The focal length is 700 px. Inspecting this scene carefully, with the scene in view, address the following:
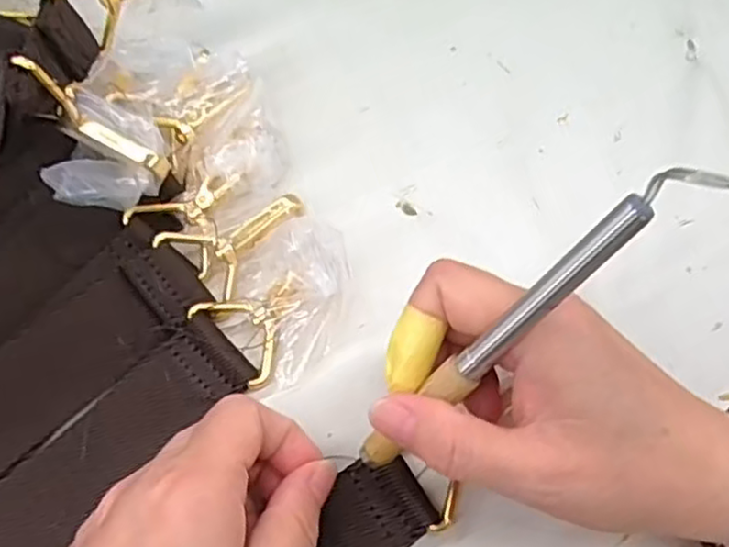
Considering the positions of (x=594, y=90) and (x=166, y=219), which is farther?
(x=594, y=90)

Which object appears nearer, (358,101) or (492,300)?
(492,300)

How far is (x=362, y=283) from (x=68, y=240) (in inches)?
4.69

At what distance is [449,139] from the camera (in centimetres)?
34.8

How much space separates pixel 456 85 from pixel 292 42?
0.300ft

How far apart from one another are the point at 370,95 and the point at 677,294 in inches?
7.05

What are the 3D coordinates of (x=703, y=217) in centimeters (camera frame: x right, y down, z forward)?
(15.7, -2.6, 31.6)

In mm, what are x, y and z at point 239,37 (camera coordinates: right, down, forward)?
(-66, -126, 378)

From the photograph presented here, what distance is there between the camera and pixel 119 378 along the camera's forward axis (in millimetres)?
274

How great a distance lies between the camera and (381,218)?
0.321m

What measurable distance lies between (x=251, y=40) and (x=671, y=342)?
259 millimetres

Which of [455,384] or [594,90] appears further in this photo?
[594,90]

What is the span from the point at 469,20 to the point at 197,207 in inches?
7.73

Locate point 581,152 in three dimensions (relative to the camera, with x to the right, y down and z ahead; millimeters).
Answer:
(108, -60, 343)

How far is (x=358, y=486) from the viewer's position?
251 millimetres

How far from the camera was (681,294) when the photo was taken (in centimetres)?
29.9

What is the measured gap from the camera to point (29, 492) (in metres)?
0.256

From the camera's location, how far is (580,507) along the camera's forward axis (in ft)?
0.660

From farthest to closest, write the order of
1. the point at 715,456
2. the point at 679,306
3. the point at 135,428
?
the point at 679,306 > the point at 135,428 > the point at 715,456

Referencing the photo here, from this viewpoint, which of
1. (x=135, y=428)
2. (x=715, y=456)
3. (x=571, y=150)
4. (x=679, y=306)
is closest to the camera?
(x=715, y=456)

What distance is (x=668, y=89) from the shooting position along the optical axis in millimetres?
364

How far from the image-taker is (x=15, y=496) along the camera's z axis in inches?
10.03

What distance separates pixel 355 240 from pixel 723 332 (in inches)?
6.40
